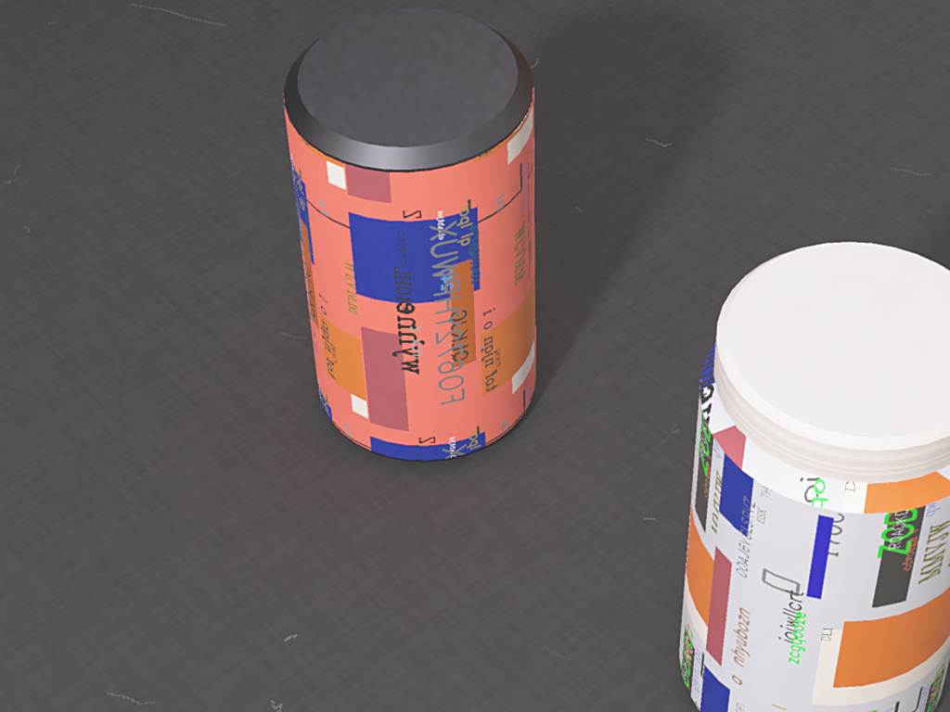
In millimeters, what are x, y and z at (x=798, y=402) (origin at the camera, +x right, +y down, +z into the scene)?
(70, 10, 445)

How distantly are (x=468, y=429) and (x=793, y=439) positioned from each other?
167 millimetres

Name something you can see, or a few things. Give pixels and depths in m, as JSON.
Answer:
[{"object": "can", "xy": [417, 229], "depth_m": 0.534}]

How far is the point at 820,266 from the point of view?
47.3 cm

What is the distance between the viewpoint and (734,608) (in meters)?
0.493

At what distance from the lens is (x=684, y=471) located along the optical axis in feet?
1.973

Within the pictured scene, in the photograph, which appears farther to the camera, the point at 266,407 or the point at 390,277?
the point at 266,407

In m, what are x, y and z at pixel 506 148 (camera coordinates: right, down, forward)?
(0.008, -0.054, 0.529)

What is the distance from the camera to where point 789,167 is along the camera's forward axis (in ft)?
2.271

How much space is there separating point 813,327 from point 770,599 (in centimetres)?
6.7

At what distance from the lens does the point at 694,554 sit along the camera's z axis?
0.505m

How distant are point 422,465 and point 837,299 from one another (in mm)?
177

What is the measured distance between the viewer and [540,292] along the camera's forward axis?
0.654 m

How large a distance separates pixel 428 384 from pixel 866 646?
6.01 inches

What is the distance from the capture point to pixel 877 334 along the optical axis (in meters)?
0.458

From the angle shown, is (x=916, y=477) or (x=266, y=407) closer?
(x=916, y=477)

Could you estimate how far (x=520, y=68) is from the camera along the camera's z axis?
0.541 meters

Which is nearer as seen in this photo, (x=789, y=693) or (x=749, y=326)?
(x=749, y=326)
